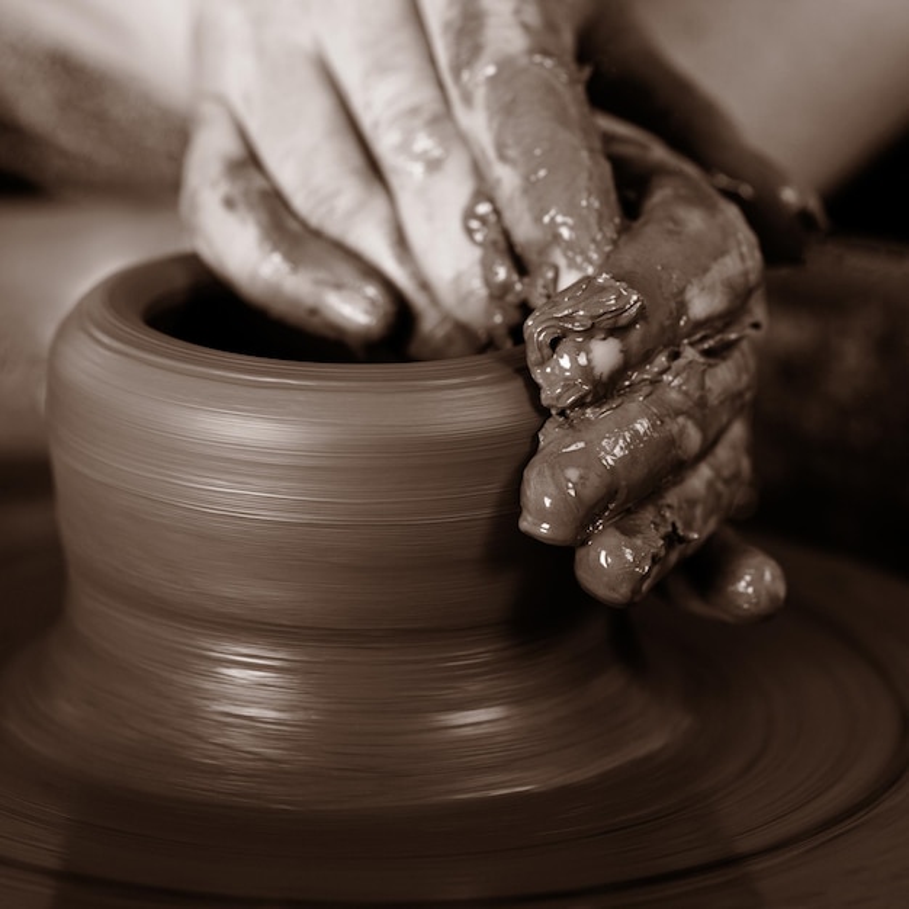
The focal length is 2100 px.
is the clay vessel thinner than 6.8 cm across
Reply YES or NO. NO
